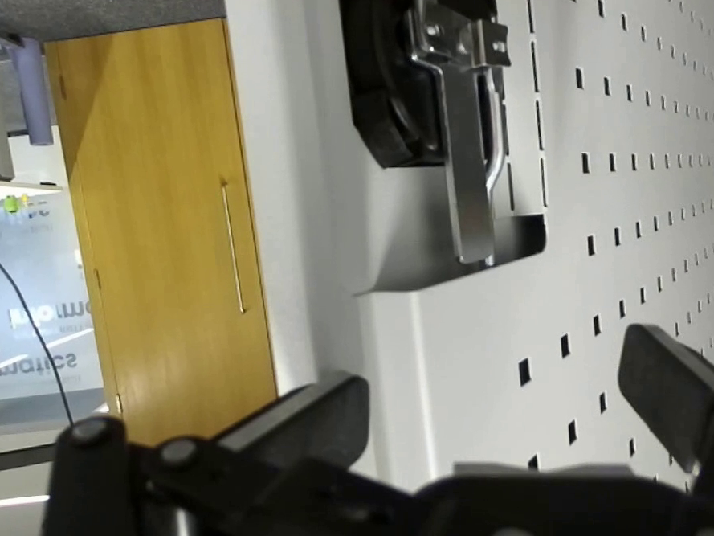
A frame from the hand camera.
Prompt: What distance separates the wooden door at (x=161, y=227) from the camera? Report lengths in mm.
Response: The camera is 2961 millimetres from the wooden door at (x=161, y=227).

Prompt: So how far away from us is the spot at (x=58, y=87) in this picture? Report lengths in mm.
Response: About 2958 millimetres.

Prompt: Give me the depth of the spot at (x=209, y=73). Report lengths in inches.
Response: 111.7 inches or so.

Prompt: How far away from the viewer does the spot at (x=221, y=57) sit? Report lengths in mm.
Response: It's roughly 2822 millimetres from the lens.

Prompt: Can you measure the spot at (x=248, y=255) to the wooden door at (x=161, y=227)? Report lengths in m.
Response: Around 0.504 metres.

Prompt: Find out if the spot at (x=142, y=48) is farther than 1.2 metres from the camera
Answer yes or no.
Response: Yes.

